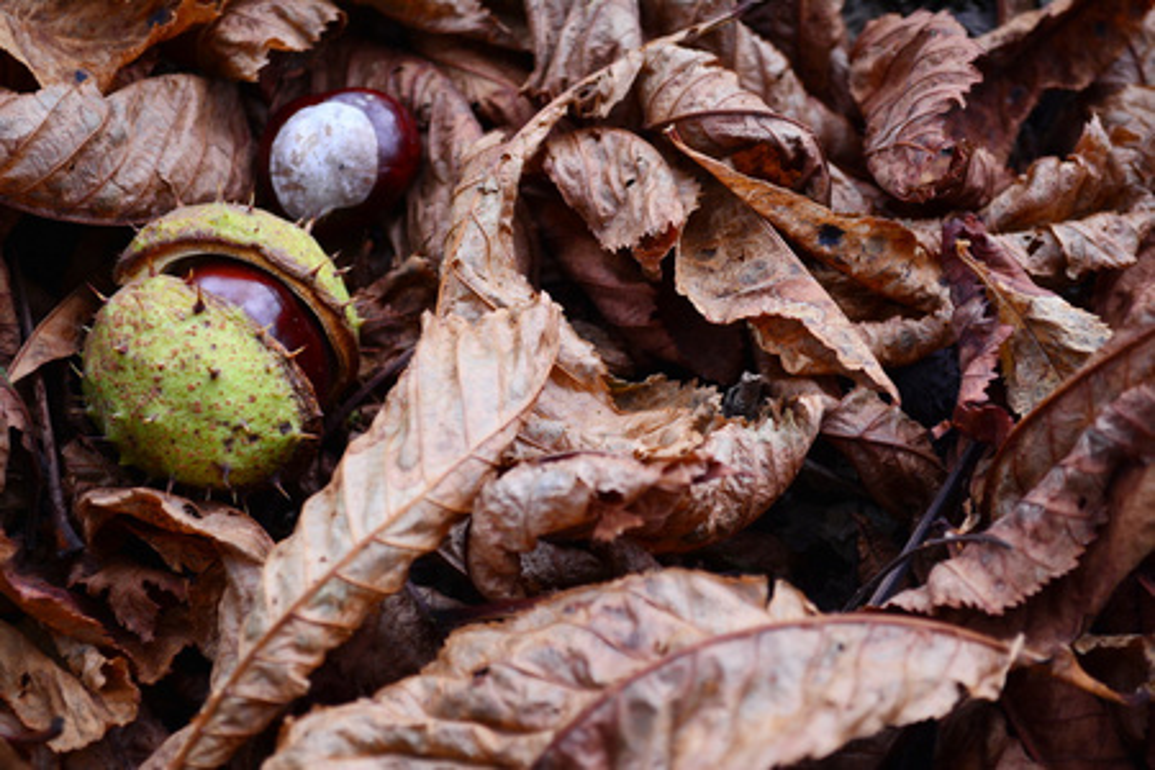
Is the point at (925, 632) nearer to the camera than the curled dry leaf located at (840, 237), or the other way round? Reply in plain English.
I'd say the point at (925, 632).
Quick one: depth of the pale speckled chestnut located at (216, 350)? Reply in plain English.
Approximately 278 mm.
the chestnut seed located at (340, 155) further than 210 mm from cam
yes
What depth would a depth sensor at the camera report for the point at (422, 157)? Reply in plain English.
Looks like 338 mm.
